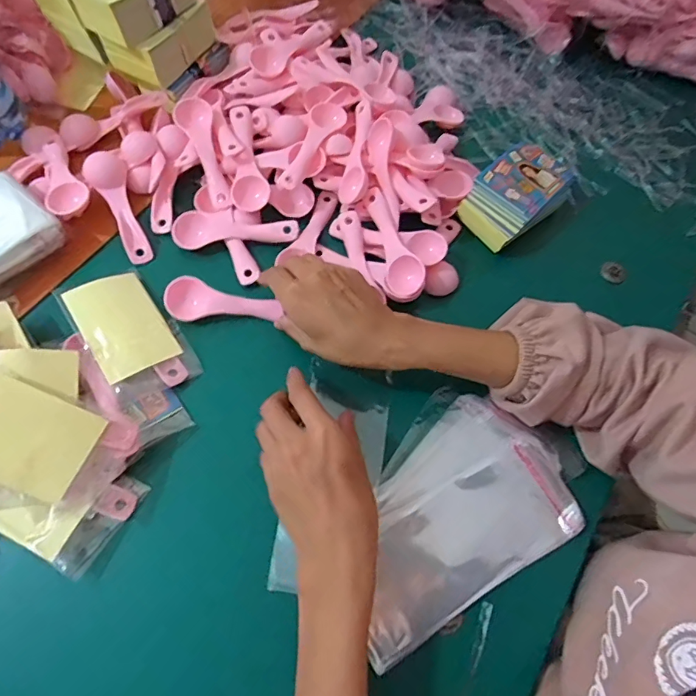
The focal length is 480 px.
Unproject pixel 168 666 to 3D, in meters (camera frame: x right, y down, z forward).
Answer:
(-0.119, 0.211, 0.333)

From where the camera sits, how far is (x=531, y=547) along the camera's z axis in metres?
0.358

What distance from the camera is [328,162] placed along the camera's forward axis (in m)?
0.456

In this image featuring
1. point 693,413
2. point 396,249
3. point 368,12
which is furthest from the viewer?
point 368,12

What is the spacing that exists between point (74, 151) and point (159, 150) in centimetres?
9.0

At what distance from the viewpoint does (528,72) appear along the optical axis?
0.540 metres

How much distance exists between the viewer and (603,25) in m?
0.514

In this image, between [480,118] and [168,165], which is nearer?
[168,165]

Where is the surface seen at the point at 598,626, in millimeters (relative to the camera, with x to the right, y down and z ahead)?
(156, 172, 305)

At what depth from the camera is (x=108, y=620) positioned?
336 millimetres

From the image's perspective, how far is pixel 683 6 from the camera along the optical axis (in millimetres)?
477

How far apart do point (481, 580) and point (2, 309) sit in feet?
1.363

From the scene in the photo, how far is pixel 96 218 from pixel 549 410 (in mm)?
431

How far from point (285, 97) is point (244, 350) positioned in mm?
271

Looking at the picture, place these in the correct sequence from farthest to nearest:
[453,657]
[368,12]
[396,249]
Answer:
[368,12], [396,249], [453,657]

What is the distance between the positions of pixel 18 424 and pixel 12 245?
6.22 inches

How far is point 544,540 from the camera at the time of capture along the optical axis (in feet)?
1.174

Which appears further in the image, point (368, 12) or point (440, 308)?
point (368, 12)

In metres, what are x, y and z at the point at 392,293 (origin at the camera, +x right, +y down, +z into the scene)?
(0.040, -0.049, 0.418)

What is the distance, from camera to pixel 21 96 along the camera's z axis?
0.475 metres

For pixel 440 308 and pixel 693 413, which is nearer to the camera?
pixel 693 413

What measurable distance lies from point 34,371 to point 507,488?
1.179 feet

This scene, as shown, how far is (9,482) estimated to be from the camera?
31.7cm
